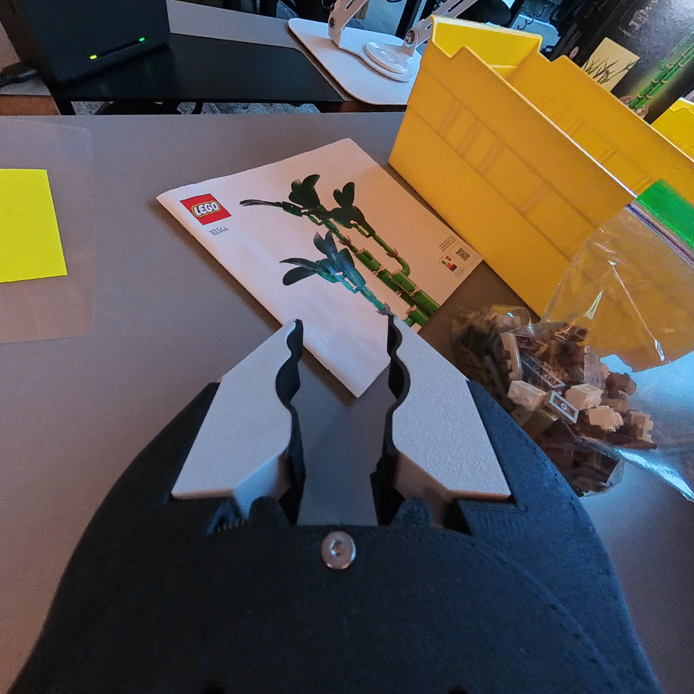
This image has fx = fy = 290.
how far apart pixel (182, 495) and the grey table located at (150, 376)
10.0 cm
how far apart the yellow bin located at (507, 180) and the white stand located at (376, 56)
29.9 cm
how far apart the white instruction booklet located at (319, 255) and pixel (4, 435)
17.9 cm
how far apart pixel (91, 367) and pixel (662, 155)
49.8 cm
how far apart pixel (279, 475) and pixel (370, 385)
11.0 cm
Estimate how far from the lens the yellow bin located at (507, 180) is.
22.3 cm
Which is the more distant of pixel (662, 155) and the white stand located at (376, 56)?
The white stand located at (376, 56)
